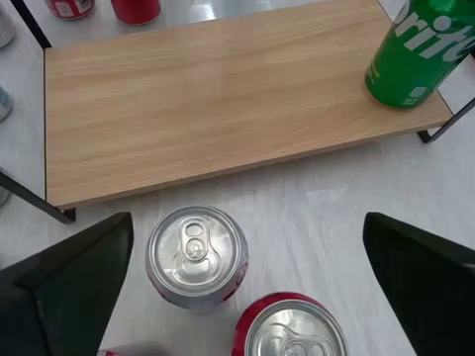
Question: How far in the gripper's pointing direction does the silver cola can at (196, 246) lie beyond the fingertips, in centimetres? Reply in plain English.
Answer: Moving straight along its axis, the tool tip reaches the level of the silver cola can at (196, 246) after 6.7 centimetres.

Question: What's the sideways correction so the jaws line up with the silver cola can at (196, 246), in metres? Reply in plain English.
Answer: With respect to the gripper tips, the lateral displacement of the silver cola can at (196, 246) is 0.023 metres left.

